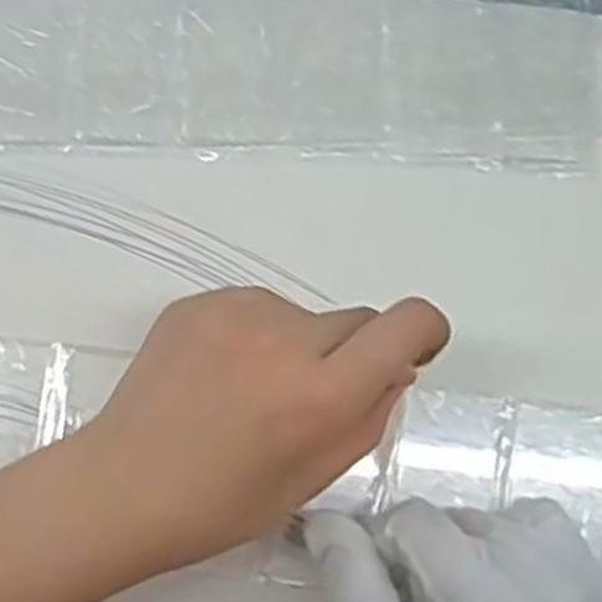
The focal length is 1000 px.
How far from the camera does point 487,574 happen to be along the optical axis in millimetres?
339

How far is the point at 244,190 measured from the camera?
41.9 centimetres

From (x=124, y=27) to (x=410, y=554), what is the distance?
0.244m

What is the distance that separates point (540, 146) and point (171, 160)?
155 mm

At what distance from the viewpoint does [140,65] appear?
0.421 metres

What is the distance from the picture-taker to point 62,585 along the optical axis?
0.330 meters

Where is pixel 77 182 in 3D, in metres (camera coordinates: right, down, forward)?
(-0.094, -0.050, 0.410)

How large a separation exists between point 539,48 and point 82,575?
0.942 ft

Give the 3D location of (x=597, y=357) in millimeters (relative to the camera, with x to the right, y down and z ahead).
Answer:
(118, 22, 421)

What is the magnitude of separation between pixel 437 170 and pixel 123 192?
133 millimetres

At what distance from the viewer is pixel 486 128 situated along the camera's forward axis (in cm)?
43.1

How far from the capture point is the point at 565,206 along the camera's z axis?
431mm

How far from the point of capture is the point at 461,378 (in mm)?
412

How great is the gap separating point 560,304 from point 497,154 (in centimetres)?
6.7

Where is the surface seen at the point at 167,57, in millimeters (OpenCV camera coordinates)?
(-57, -106, 424)

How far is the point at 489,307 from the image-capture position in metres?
0.420

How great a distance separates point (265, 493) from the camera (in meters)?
0.341

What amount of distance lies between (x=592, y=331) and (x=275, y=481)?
15.8 cm
